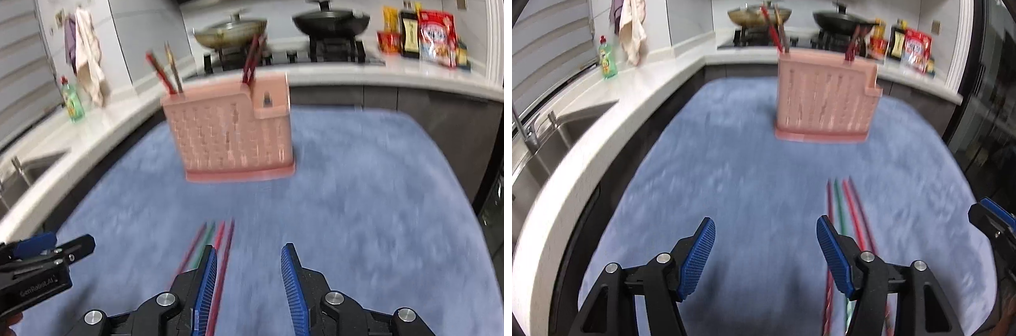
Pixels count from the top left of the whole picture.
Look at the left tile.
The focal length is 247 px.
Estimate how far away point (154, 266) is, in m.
0.28
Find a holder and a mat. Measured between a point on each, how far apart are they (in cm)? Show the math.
Holder: pixel (233, 132), depth ≈ 34.2 cm
Mat: pixel (366, 223), depth ≈ 27.9 cm
Difference across the image ≈ 20.8 cm
Depth difference = 34.2 - 27.9 = 6.3 cm
Distance = √(difference across the image² + depth difference²) = √(20.8² + 6.3²) = 21.7 cm
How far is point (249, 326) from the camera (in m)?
0.21
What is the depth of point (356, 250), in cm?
25.3
